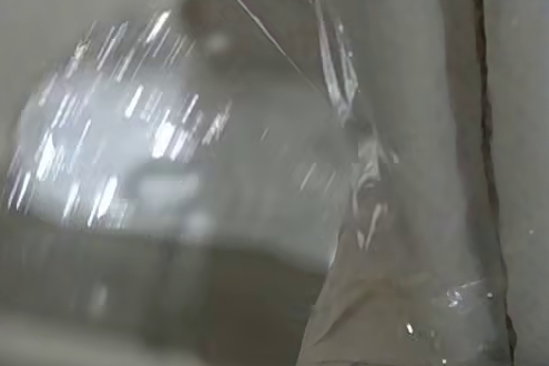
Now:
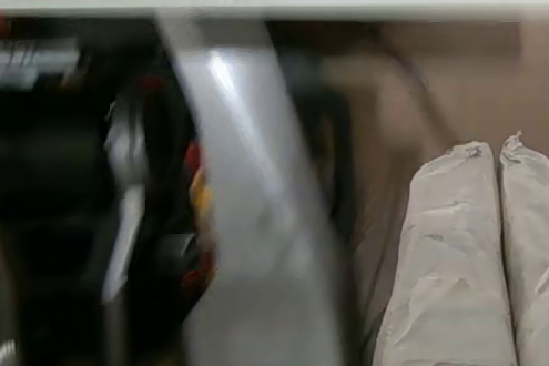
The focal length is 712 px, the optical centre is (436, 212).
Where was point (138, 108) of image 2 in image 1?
hidden
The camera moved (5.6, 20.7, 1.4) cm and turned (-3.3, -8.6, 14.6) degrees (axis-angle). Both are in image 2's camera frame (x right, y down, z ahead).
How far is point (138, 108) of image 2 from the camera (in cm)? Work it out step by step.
Match in image 1: hidden, so can't triangulate
Depth ≈ 67.9 cm
